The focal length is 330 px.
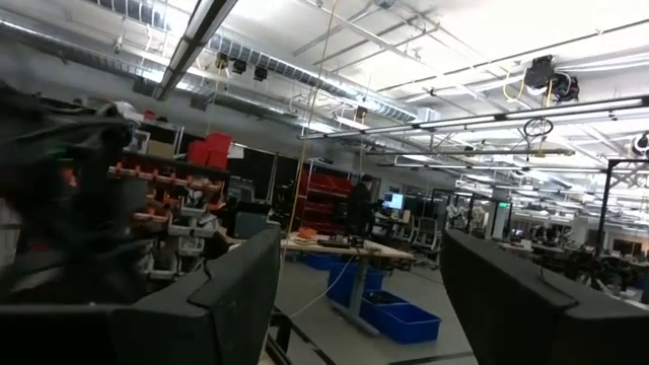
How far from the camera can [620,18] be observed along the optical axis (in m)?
2.658

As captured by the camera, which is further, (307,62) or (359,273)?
(307,62)

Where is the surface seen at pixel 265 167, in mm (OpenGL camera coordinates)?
(-892, 241, -4825)

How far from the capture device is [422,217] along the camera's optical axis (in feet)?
17.525

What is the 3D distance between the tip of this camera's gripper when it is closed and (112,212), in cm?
34.1

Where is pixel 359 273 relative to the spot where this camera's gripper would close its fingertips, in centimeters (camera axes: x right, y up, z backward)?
(29.9, -80.5, -293.0)

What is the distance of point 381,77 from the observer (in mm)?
4392

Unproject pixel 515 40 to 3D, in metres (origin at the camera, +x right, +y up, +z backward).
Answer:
(1.838, 1.398, -3.157)

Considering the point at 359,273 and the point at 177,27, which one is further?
the point at 177,27

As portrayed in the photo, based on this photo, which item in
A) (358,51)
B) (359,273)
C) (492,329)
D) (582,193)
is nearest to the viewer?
(492,329)

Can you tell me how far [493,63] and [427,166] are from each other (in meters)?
2.223

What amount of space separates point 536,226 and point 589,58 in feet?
8.321

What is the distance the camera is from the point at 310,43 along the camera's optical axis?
150.51 inches

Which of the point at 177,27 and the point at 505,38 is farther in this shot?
the point at 177,27

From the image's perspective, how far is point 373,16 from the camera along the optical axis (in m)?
3.202

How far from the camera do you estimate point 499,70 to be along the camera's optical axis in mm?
3697

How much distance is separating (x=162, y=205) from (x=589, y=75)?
426.5 cm

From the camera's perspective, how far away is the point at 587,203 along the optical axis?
4735mm

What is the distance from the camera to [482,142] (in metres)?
5.181

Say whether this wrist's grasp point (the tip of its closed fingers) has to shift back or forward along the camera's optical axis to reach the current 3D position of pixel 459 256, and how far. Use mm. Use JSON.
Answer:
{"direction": "back", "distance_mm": 19}

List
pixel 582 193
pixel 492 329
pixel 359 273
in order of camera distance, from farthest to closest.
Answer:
pixel 582 193 → pixel 359 273 → pixel 492 329

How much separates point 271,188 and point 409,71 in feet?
8.065

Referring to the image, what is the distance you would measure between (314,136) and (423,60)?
215.5 centimetres

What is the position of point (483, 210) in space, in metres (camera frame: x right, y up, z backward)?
(2.474, -0.411, -5.154)

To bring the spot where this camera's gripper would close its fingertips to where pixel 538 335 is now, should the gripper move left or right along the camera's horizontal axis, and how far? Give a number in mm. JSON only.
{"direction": "right", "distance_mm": 30}

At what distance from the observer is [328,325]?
284.6cm

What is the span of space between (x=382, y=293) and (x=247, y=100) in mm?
3339
